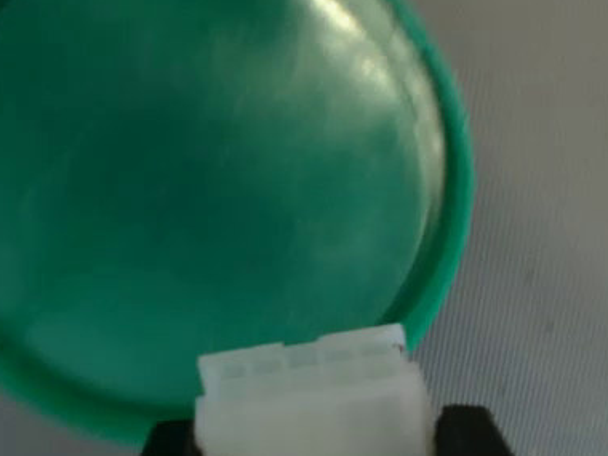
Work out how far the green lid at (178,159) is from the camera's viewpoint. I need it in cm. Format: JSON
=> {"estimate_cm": 15.7}
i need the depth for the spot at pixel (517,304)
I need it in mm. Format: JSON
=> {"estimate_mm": 173}
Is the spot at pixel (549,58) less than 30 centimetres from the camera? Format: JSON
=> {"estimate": true}
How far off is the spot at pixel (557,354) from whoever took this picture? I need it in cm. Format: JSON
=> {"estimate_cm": 17.4}
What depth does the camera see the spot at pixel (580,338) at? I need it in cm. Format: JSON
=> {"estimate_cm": 17.7}
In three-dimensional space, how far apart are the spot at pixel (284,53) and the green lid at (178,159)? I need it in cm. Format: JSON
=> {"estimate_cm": 2.4}
